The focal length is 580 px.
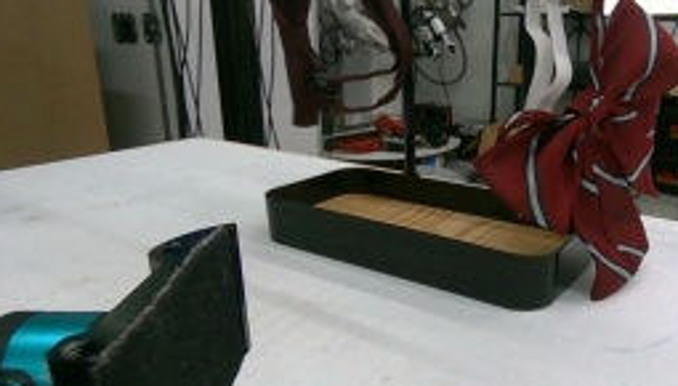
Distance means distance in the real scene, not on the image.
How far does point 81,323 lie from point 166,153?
0.617m

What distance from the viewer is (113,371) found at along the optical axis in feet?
0.217

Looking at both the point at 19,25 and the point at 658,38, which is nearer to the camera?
the point at 658,38

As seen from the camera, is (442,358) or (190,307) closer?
(190,307)

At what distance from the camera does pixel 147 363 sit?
0.073 meters

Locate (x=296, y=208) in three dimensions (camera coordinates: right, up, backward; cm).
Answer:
(-2.5, -1.0, -36.2)

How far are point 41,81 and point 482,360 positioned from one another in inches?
77.36

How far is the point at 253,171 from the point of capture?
1.896ft

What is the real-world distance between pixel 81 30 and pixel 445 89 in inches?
80.76

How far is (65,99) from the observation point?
196.8 cm

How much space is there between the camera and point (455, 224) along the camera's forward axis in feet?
1.221

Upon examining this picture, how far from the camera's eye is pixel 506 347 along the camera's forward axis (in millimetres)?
244

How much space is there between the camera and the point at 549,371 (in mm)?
224

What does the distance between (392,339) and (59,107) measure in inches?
76.46

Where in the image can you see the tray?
(432,232)

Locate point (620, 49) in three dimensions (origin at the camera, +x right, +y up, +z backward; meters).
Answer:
(0.142, 0.073, -0.279)

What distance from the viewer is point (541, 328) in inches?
10.12

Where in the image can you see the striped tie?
(583, 163)

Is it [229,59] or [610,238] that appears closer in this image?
[610,238]
